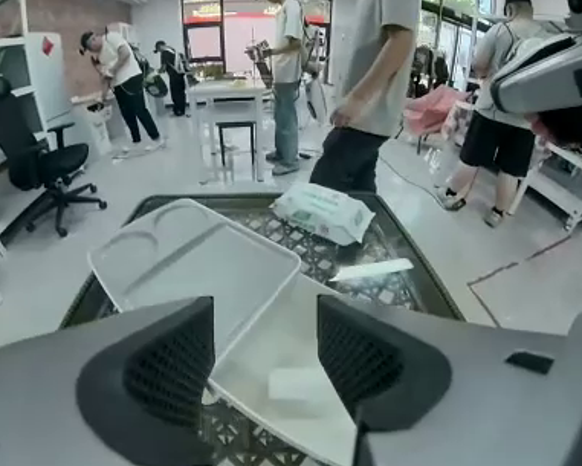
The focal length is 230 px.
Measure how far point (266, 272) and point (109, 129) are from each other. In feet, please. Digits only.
12.8

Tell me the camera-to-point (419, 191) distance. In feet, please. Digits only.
6.3

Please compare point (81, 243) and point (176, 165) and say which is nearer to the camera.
point (81, 243)

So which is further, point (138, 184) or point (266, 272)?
point (138, 184)

